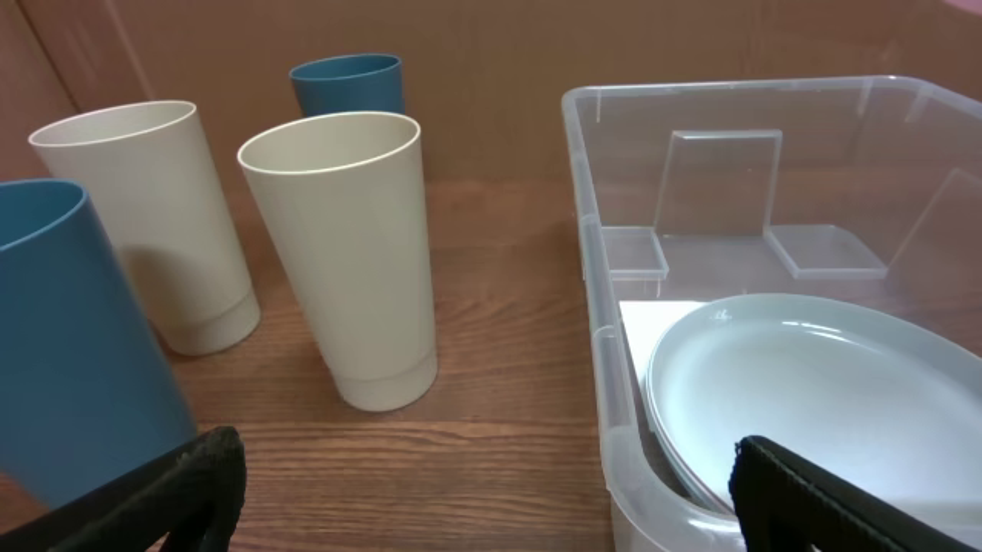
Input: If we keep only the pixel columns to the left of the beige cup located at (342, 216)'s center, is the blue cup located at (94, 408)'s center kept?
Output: Yes.
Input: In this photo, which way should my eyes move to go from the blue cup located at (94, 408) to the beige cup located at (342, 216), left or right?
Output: Right.
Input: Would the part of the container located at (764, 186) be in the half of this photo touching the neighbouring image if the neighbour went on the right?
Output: Yes.
